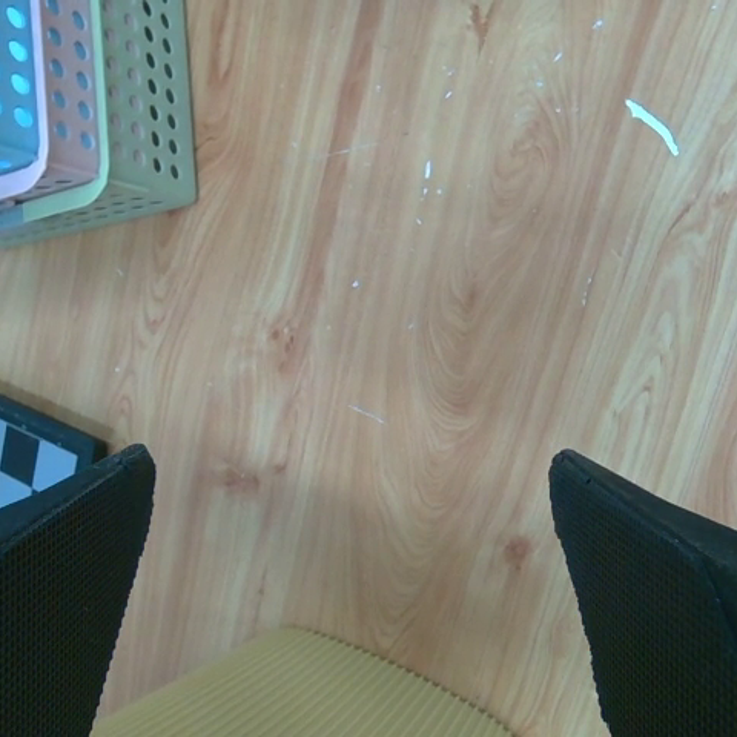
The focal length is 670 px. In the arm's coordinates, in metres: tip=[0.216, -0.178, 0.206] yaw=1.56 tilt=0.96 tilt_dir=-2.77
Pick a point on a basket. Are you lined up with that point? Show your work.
Basket: pixel (148, 185)
Spot straight below the gripper: (539, 413)
Error right in the image ≈ -0.201 m
Error up in the image ≈ 0.118 m
Image right, in the arm's axes = (cos(yaw), sin(yaw)) = (cos(1.56), sin(1.56)) = (0.011, 1.000)
Image up, in the arm's axes = (-sin(yaw), cos(yaw)) = (-1.000, 0.011)
Move = error right × image right + error up × image up = -0.201 × (0.011, 1.000) + 0.118 × (-1.000, 0.011) = (-0.120, -0.200) m
Target = tip + move = (0.216, -0.178) + (-0.120, -0.200) = (0.096, -0.378) m
Length of the move = √((-0.120)² + (-0.200)²) = 0.233 m
Lined up (within 0.02 m)? 0.233 ≥ 0.02, so no
